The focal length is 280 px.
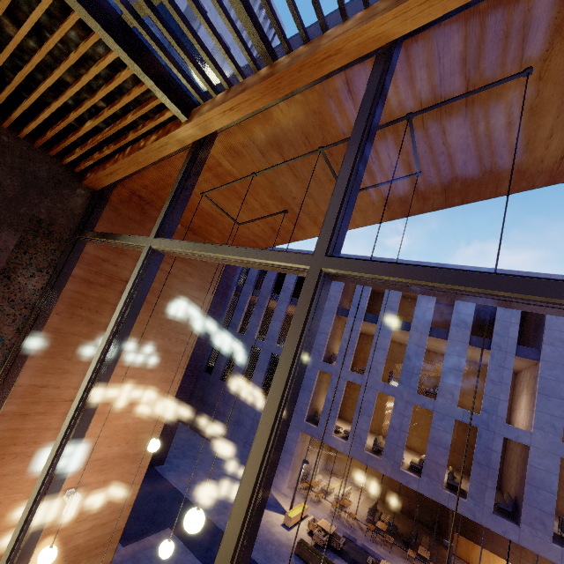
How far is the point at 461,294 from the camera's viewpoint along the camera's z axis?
1438 millimetres

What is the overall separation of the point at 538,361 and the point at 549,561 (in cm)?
1206

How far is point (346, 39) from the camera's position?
224cm

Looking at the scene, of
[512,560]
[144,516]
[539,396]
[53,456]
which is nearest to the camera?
[53,456]

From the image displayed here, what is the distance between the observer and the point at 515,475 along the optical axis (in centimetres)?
1487

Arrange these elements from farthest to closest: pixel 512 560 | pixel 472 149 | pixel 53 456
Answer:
pixel 512 560 > pixel 472 149 > pixel 53 456

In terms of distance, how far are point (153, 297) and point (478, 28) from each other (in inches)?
218

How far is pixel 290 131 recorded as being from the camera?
3408 mm

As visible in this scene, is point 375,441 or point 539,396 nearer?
point 539,396

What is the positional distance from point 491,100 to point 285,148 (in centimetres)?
224

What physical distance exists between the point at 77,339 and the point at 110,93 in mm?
3448

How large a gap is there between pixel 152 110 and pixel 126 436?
5.42m

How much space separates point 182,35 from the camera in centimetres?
295

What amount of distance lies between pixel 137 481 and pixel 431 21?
800 cm

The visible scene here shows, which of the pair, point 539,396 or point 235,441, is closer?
point 539,396

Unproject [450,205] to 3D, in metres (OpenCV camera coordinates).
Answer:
(2.69, -1.22, 4.50)

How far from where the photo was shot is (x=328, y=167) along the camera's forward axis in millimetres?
3910

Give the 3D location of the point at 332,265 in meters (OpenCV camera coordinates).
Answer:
(0.32, -0.10, 1.79)

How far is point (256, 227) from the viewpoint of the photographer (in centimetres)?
546

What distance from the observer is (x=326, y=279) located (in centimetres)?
187

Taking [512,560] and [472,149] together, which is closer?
[472,149]

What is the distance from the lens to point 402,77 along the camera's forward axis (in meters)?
2.76

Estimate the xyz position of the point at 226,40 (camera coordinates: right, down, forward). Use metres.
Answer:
(-3.25, -14.26, 16.62)
